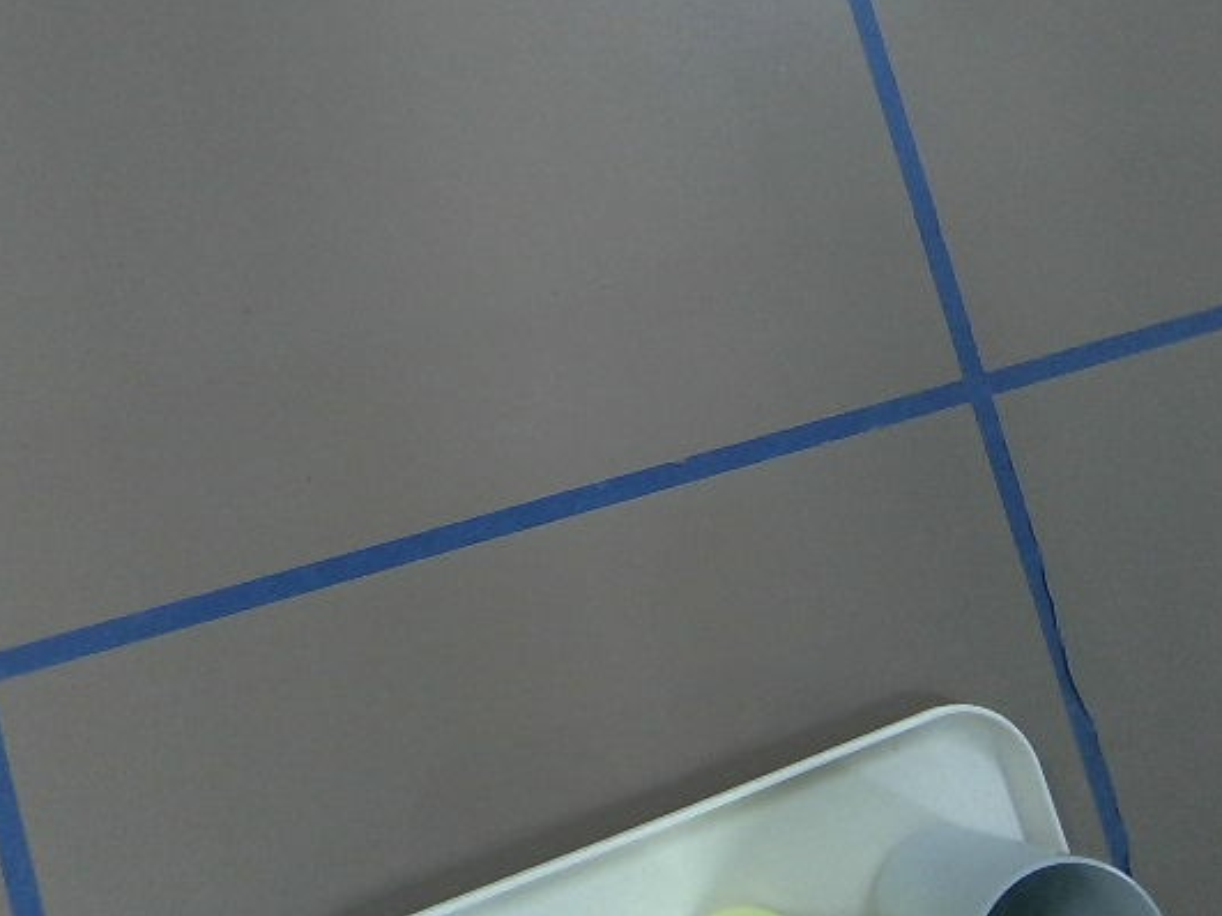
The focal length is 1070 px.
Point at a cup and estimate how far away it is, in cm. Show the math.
Pixel: (960, 891)
Endpoints: (875, 890), (1144, 890)
Size in the image = 1144 - 875 = 269 px
Real size ≈ 9.7 cm
Depth = focal length × real size / size in the image = 1070 × 9.7 / 269 = 38.6 cm
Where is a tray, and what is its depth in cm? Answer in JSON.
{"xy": [795, 841], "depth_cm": 41.2}
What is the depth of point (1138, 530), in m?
0.452
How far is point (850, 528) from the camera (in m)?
0.432
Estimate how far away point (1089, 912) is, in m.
0.369
